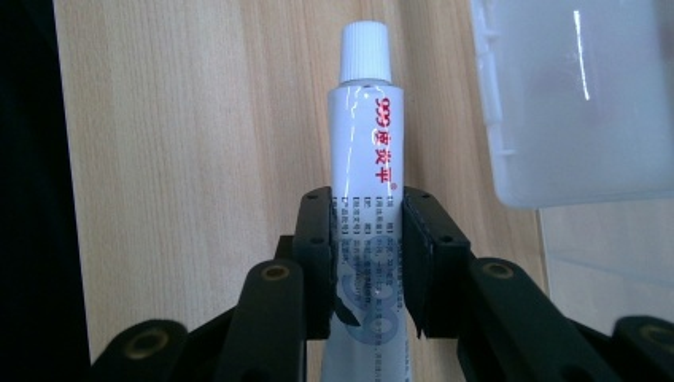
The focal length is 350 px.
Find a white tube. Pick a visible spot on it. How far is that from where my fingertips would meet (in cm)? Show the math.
Where the fingertips would meet: pixel (363, 217), depth ≈ 11.2 cm
White tube: pixel (366, 355), depth ≈ 9.1 cm
Forward = object depth - fingertip depth = 9.1 - 11.2 = -2.1 cm
Right of the fingertips ≈ -0.1 cm
Down from the fingertips ≈ 3.5 cm
Distance = √(forward² + right² + down²) = √((-2.1)² + (-0.1)² + 3.5²) = 4.1 cm
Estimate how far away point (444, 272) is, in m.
0.075
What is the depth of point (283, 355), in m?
0.051
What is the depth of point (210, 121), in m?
0.152
